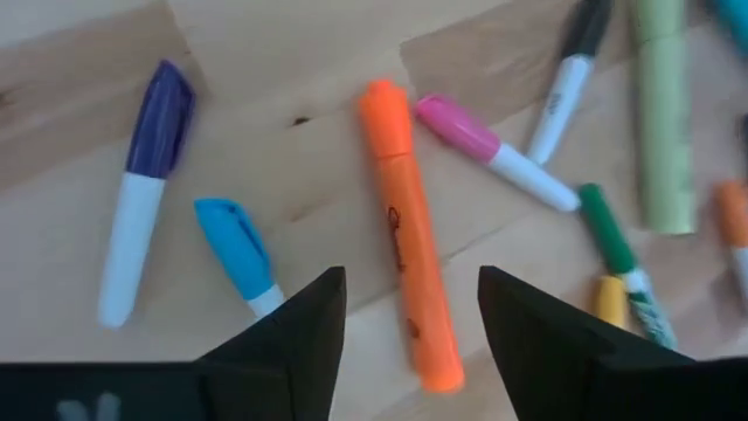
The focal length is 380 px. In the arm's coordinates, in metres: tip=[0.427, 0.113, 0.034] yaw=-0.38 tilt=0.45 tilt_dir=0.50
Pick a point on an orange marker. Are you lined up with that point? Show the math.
Orange marker: pixel (407, 278)
Going straight down, the gripper lands at: (368, 256)
Gap right in the picture: about 0.012 m
Gap up in the picture: about -0.008 m
Picture right, in the arm's axes = (cos(yaw), sin(yaw)) = (cos(-0.38), sin(-0.38)) = (0.929, -0.371)
Picture up, in the arm's axes = (-sin(yaw), cos(yaw)) = (0.371, 0.929)
Move = gap right * picture right + gap up * picture up = 0.012 * (0.929, -0.371) + (-0.008) * (0.371, 0.929) = (0.008, -0.012) m
New position = tip + move = (0.427, 0.113) + (0.008, -0.012) = (0.435, 0.101) m
Length of the move = sqrt(0.008^2 + (-0.012)^2) = 0.014 m
Lined up (within 0.02 m)? 0.014 < 0.02, so yes
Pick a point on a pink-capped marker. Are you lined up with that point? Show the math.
Pink-capped marker: pixel (468, 130)
Going straight down, the gripper lands at: (368, 256)
Gap right in the picture: about 0.039 m
Gap up in the picture: about 0.051 m
Picture right, in the arm's axes = (cos(yaw), sin(yaw)) = (cos(-0.38), sin(-0.38)) = (0.929, -0.371)
Picture up, in the arm's axes = (-sin(yaw), cos(yaw)) = (0.371, 0.929)
Move = gap right * picture right + gap up * picture up = 0.039 * (0.929, -0.371) + 0.051 * (0.371, 0.929) = (0.055, 0.033) m
New position = tip + move = (0.427, 0.113) + (0.055, 0.033) = (0.482, 0.146) m
Length of the move = sqrt(0.055^2 + 0.033^2) = 0.064 m
Lined up (within 0.02 m)? 0.064 >= 0.02, so no
